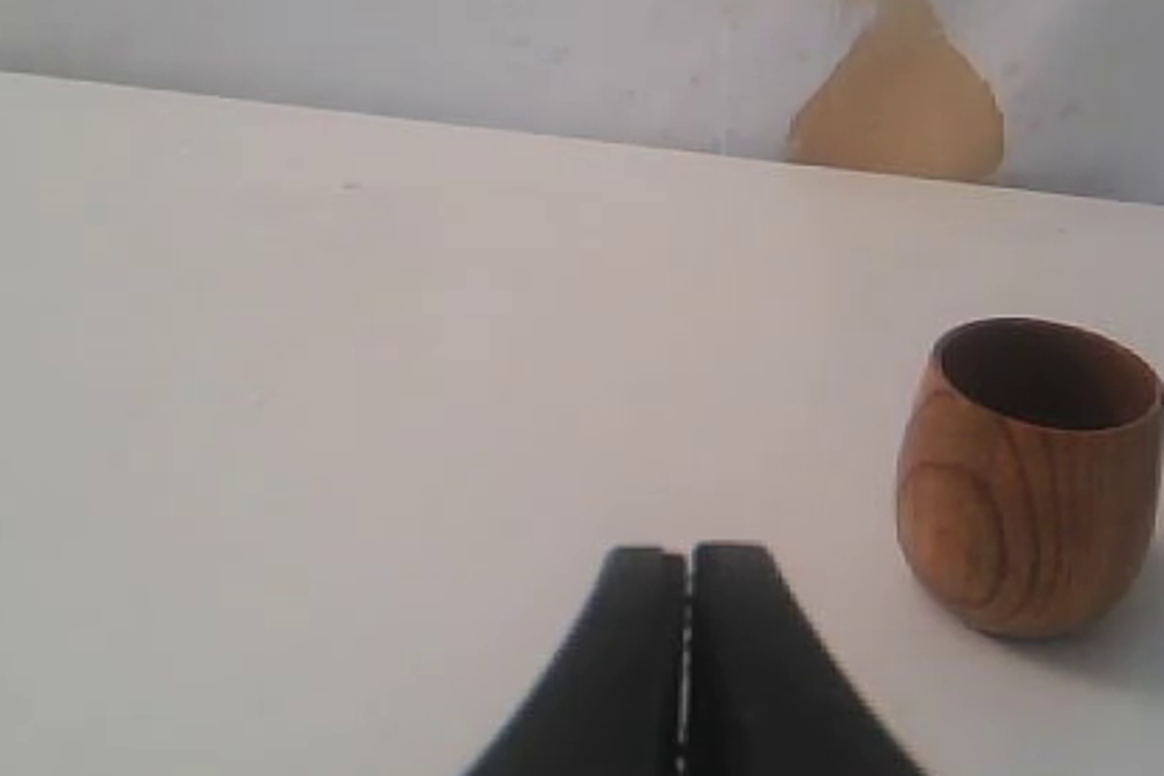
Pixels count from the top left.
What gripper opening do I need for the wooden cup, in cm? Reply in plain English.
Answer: 6 centimetres
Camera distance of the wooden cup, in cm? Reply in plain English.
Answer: I'd say 31 centimetres.
